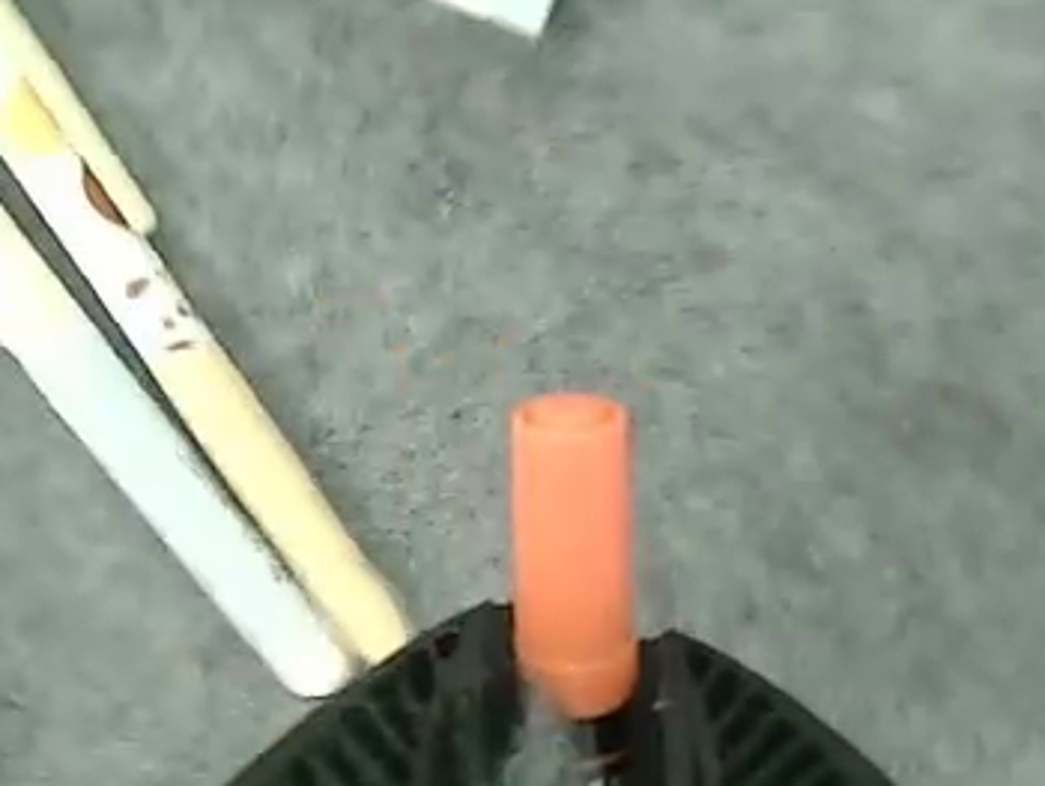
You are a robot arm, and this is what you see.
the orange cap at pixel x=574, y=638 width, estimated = 1 cm
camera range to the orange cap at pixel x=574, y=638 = 12 cm
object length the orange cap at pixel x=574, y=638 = 3 cm
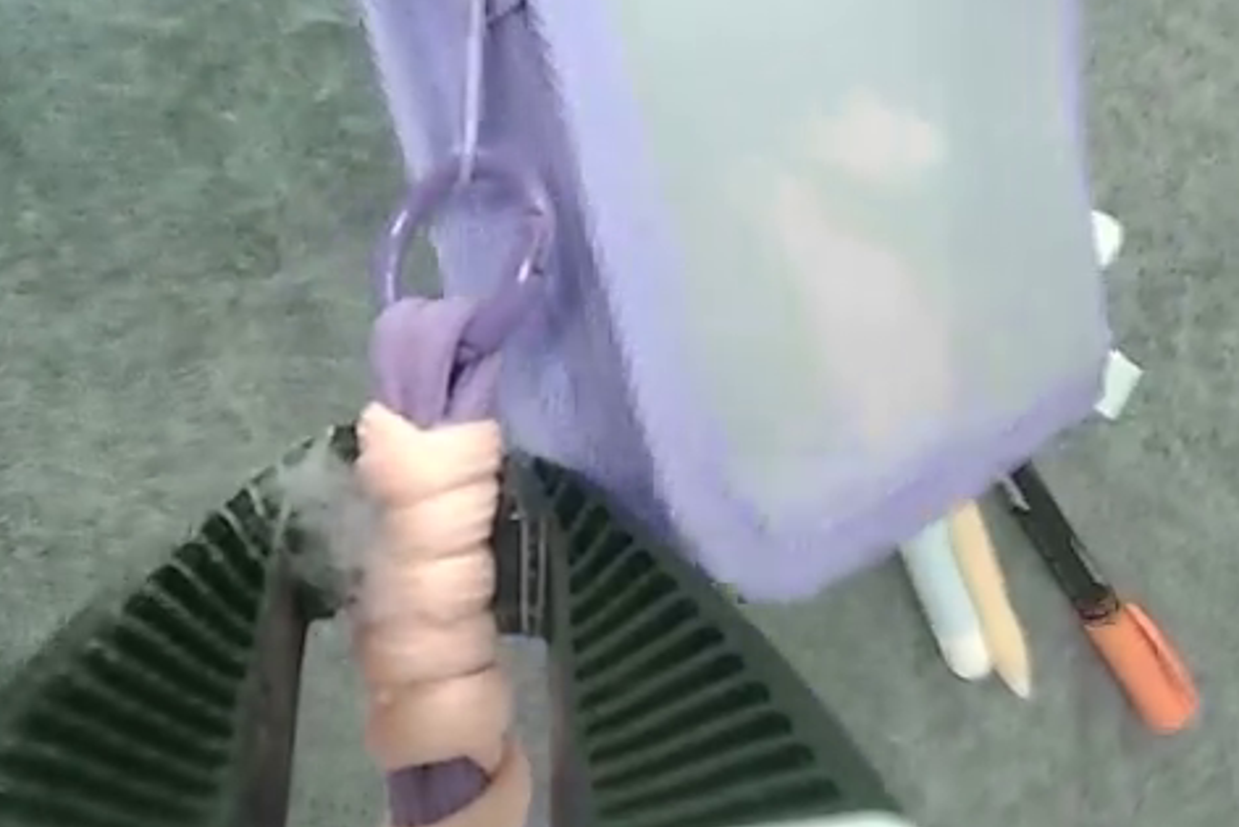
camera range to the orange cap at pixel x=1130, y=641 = 32 cm
